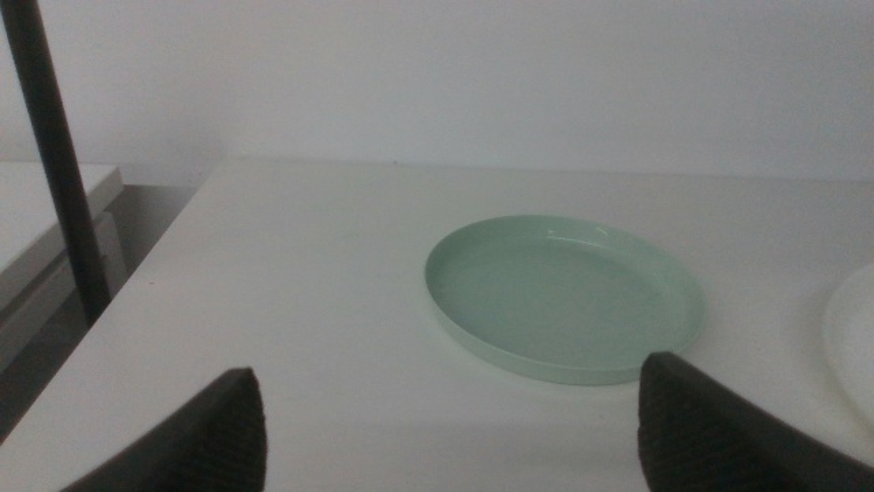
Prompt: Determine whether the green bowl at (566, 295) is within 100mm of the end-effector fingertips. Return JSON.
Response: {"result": false}

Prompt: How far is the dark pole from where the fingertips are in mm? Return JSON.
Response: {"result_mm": 351}

